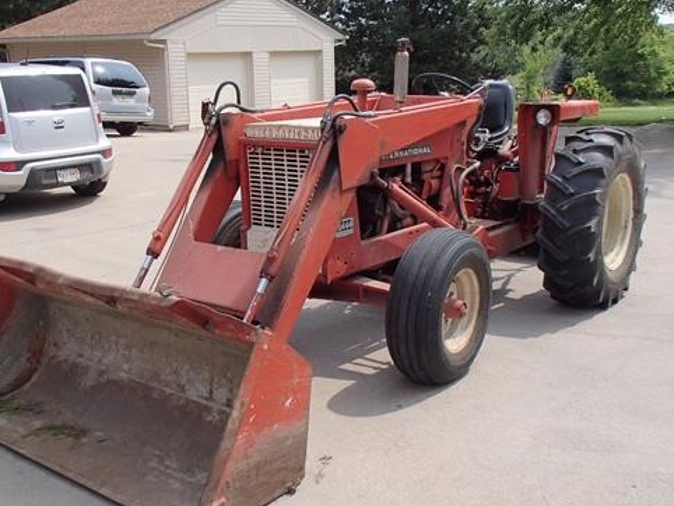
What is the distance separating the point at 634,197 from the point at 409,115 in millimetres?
2340

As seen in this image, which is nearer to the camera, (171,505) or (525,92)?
(171,505)

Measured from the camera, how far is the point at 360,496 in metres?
3.41

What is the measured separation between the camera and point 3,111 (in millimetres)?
9172

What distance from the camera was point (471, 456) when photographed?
12.2ft

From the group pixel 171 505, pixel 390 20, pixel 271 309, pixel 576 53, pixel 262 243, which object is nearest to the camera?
pixel 171 505

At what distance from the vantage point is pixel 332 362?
4.92 meters

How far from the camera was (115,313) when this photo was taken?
12.9 feet

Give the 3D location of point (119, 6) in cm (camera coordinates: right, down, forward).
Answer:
(-680, -771, 2602)

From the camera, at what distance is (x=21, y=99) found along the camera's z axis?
9.35 meters

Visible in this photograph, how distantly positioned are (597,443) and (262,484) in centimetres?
162

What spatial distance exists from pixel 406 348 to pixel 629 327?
6.52ft

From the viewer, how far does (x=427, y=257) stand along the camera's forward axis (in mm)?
4205

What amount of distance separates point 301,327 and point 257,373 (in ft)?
7.85

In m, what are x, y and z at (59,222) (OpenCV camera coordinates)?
(-3.05, -0.33, 9.13)

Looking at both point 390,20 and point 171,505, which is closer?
point 171,505

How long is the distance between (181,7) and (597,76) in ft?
73.5

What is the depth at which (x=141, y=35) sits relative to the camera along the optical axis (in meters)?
22.1

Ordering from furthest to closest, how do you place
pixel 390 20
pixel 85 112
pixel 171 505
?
pixel 390 20 > pixel 85 112 > pixel 171 505

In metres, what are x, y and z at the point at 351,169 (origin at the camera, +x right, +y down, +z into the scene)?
(0.07, -0.42, 4.21)

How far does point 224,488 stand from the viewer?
3044mm

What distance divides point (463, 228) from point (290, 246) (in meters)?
1.70

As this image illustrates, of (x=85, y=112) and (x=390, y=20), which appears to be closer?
(x=85, y=112)
